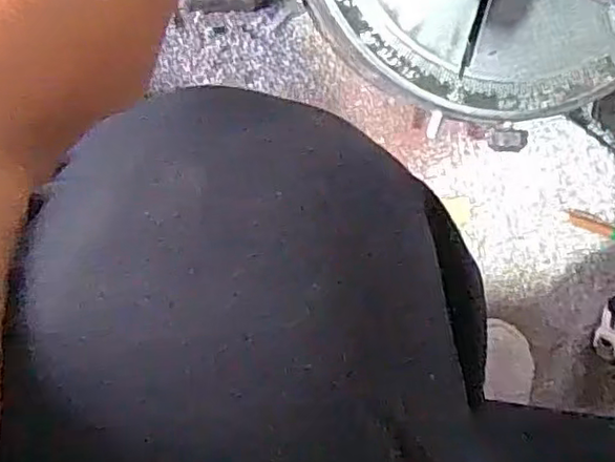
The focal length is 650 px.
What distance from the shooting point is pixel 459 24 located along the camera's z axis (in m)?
0.527

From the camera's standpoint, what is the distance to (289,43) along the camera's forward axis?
58.4cm

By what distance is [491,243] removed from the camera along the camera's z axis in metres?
0.658

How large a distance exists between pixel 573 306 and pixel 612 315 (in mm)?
34

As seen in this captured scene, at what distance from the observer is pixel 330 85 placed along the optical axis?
0.601 m

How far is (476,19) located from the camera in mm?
530

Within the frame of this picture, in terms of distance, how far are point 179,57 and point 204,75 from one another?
0.088 ft

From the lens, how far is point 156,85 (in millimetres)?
573

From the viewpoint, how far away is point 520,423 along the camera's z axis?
1.758ft

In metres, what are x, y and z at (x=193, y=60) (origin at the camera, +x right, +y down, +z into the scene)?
(-0.104, -0.156, 0.572)

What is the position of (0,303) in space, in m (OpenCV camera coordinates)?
(-0.083, 0.019, 0.176)

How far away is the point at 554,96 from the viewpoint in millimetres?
553

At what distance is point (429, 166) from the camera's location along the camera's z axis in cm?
63.2

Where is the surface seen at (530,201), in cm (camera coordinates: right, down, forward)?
(21.6, -3.3, 65.8)
